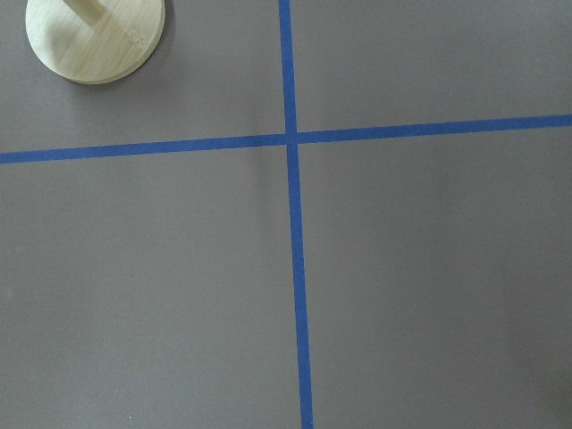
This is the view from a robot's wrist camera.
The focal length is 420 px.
The z-distance from the camera to point (203,237) is 36.7 cm.
The depth of point (11,374) is 37.3 cm.
The distance of point (11,374) from point (358,46) is about 42.8 cm.
